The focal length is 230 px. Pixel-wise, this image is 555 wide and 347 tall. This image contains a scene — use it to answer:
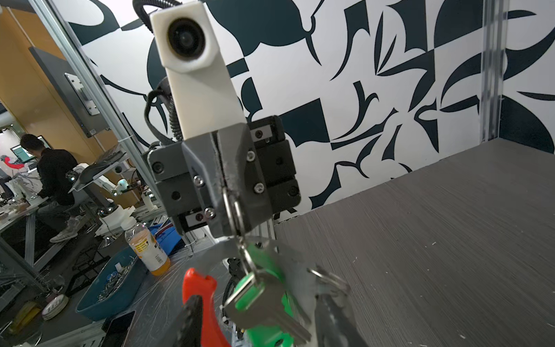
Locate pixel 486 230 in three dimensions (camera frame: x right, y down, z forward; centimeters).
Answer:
(42.5, 10.8, 50.7)

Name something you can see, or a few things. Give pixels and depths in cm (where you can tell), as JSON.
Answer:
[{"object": "green plastic tag", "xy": [269, 341]}, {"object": "small flat grey metal key", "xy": [267, 304]}, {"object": "dark wood-grain tabletop", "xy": [462, 250], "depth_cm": 48.6}]

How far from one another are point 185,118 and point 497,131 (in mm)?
956

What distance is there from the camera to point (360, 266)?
0.525 metres

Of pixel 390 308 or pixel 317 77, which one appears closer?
pixel 390 308

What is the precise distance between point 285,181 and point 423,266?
0.453 metres

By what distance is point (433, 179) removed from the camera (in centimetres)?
67.9

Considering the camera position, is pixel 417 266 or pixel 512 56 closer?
pixel 417 266

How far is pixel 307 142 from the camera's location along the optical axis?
73.1cm

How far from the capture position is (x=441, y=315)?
0.406 m

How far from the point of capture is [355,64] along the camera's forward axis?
0.657 metres

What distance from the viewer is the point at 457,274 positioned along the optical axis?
45.2 centimetres

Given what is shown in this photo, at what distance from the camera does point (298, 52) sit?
2.040 feet

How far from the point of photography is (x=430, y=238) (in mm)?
528

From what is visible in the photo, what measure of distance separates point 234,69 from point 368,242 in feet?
1.766

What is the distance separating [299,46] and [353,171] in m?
0.407

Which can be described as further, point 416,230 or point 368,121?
point 368,121

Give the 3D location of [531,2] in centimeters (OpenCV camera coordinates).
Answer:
(58.1, -36.9, 58.4)
